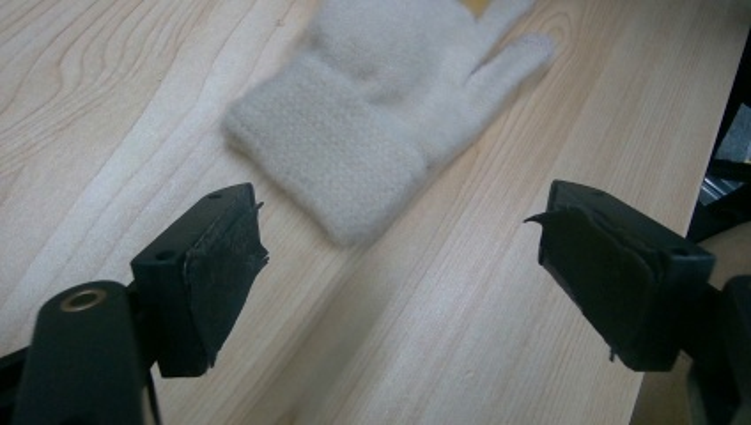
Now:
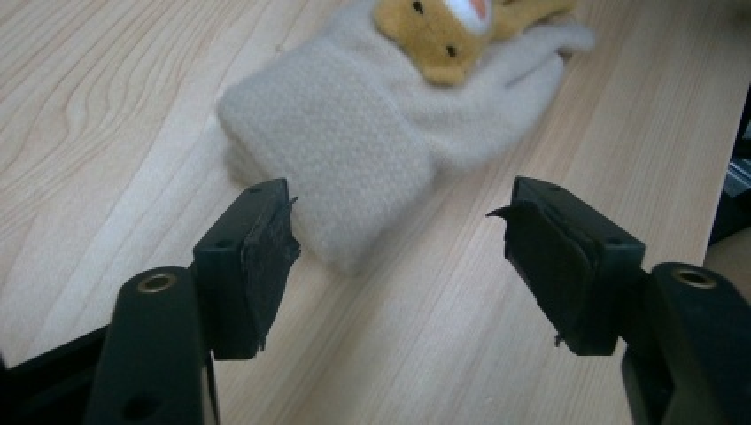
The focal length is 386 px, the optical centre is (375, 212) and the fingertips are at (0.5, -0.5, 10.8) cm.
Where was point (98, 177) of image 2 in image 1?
[90, 133]
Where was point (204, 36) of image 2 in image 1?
[205, 4]
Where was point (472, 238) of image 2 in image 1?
[460, 218]
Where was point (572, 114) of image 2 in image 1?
[562, 107]
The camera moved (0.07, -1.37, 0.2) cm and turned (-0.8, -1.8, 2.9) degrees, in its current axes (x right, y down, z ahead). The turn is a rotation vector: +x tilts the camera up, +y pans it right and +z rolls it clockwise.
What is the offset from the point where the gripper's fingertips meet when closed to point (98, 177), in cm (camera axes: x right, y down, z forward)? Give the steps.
Same point in image 1: (90, 133)
Lens distortion: small
Corrected for the turn = (90, 133) rotated by (0.8, 1.8, -2.9) degrees = (104, 143)
Shift in y = 143 - 177 = -34 px
Pixels from centre = 143 - 212 = -69 px
Depth = (focal length * move down - pixels from centre * move ahead) / shift = (386 * (-1.37) - (-69) * 0.2) / (-34) = (-528.82 - (-13.8)) / (-34) = -515.02 / (-34) = 15.1 cm
Right of the camera ~ -11.0 cm
Down from the camera ~ -1.4 cm
From the fingertips = (right, down, depth) - fingertips = (-11.0, -1.4, 15.1) - (0.5, -0.5, 10.8) = (-11.5, -0.9, 4.3) cm
Would closing now pinch that exact spot? no
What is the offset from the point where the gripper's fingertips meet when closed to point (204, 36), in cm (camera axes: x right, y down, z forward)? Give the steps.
Same point in image 1: (205, 4)
Lens distortion: small
Corrected for the turn = (205, 4) rotated by (0.8, 1.8, -2.9) degrees = (208, 8)
Shift in y = 8 - 36 = -28 px
Pixels from centre = 8 - 212 = -204 px
Depth = (focal length * move down - pixels from centre * move ahead) / shift = (386 * (-1.37) - (-204) * 0.2) / (-28) = (-528.82 - (-40.8)) / (-28) = -488.02 / (-28) = 17.4 cm
Right of the camera = (x - centre x) * depth / focal length = (204 - 375) * 17.4 / 386 = -7.7 cm
Down from the camera = (y - centre y) * depth / focal length = (36 - 212) * 17.4 / 386 = -7.9 cm
From the fingertips = (right, down, depth) - fingertips = (-7.7, -7.9, 17.4) - (0.5, -0.5, 10.8) = (-8.2, -7.4, 6.6) cm
Would closing now pinch that exact spot? no
